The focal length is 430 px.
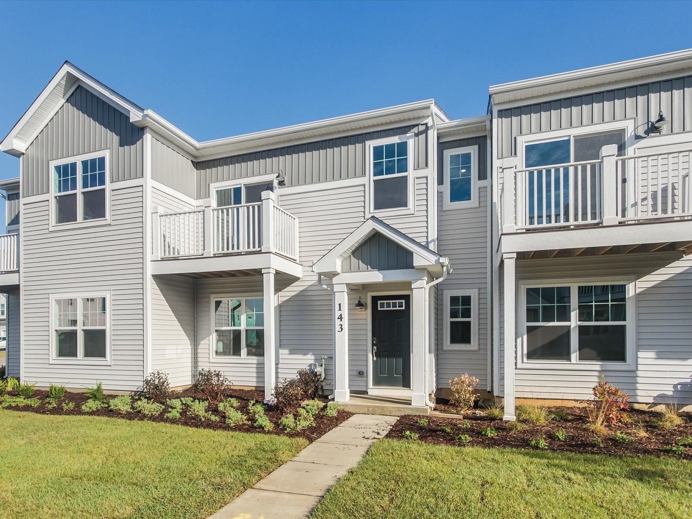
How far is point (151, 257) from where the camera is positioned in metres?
9.89

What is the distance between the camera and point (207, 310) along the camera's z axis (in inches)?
431

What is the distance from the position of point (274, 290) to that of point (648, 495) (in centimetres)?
742

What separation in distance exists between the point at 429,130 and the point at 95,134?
813 cm

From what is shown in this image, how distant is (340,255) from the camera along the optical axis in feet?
27.7

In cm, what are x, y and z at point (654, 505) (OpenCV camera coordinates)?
(274, 219, 394)

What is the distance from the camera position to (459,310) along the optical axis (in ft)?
31.0

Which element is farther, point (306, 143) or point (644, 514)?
point (306, 143)

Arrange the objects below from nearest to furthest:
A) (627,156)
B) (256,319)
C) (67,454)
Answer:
(67,454), (627,156), (256,319)

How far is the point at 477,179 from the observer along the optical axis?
31.6 feet

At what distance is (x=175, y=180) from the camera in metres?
10.8

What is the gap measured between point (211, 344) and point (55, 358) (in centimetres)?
394

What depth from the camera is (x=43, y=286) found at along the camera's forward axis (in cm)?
1093

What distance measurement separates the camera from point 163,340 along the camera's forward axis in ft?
32.9

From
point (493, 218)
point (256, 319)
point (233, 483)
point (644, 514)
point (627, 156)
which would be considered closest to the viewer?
point (644, 514)

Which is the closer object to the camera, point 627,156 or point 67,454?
point 67,454

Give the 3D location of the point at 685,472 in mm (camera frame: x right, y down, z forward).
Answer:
(3611, 2271, 4737)

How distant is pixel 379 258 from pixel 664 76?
6.05 m

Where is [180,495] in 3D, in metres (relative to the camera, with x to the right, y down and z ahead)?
(-1.65, 2.36, 4.29)

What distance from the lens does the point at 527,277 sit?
28.2 feet

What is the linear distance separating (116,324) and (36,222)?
12.5 feet

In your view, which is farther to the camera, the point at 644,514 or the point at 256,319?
the point at 256,319

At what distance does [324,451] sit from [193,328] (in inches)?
252
